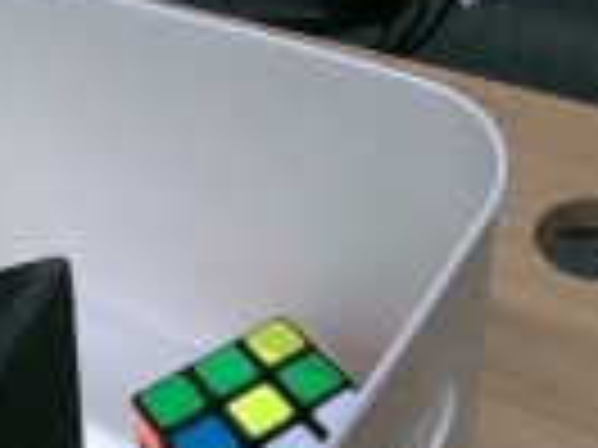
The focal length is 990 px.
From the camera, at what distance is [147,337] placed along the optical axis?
0.378 m

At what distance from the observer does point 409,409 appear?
199mm

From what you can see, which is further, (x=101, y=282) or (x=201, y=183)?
(x=101, y=282)

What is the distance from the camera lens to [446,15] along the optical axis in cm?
172.0

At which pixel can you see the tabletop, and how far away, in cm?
(595, 237), 42.0 cm

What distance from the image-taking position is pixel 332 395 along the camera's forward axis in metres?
0.280

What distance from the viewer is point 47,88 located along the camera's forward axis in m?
0.330

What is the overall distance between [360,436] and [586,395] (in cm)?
19.7

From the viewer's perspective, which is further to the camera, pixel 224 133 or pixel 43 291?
pixel 224 133

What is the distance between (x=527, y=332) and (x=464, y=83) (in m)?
0.167

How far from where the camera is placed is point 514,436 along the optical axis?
338mm

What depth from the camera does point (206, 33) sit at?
0.903 feet

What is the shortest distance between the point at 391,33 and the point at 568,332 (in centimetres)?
136.1

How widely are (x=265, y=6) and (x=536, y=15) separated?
0.460m

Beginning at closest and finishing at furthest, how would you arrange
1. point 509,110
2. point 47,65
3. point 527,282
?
point 47,65, point 527,282, point 509,110

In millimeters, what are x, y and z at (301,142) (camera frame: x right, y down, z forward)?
(1, -22, 279)

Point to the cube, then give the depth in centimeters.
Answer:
(255, 436), 27.1 centimeters

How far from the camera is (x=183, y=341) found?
0.371 metres

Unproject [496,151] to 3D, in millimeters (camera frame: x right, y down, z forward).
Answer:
(44, -16, 221)
